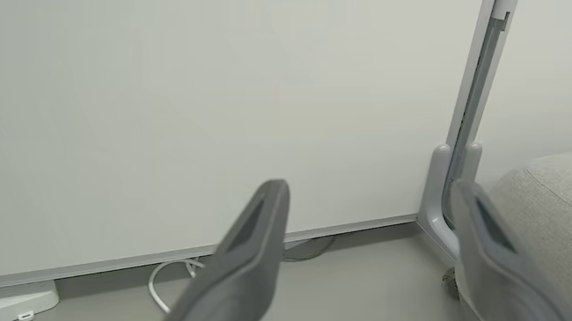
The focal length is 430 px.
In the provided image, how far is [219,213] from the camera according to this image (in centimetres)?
73.1

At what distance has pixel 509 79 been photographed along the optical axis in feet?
2.468

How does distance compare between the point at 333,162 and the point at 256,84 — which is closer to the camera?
the point at 256,84

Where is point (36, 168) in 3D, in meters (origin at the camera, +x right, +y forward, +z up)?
(-0.314, 0.628, -0.010)

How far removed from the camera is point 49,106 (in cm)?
59.5

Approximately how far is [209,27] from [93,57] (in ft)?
0.460

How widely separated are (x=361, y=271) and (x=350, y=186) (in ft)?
0.570

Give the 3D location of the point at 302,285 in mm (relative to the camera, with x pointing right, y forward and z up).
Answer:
(31, 784, -225)

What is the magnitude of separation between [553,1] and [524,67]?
12.6 cm

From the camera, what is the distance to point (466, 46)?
69.7 centimetres

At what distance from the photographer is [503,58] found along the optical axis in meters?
0.727

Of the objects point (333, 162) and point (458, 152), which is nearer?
point (333, 162)

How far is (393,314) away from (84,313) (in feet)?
1.598

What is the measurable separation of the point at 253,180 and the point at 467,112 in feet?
1.384

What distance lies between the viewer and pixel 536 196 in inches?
19.13

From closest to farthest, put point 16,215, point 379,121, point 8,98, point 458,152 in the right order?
point 8,98 < point 16,215 < point 379,121 < point 458,152

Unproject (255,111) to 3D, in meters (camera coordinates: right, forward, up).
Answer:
(-0.041, 0.662, 0.073)

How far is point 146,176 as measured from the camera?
0.670 meters

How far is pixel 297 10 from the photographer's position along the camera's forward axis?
0.605 metres

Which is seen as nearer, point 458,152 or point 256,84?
point 256,84

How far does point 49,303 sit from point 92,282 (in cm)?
6.8

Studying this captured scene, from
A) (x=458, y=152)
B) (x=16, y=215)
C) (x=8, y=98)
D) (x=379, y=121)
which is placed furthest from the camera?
(x=458, y=152)

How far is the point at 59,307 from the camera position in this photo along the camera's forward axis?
0.740 m
